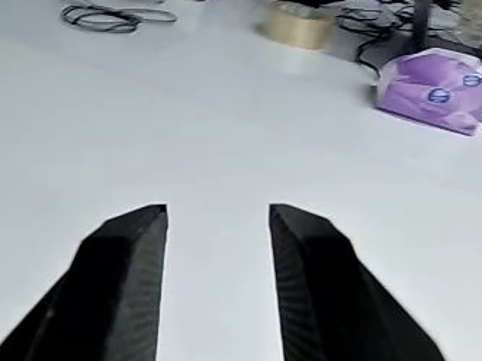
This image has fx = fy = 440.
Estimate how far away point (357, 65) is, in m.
0.691
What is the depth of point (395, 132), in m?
0.500
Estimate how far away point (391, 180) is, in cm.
40.6
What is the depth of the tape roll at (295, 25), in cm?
71.9
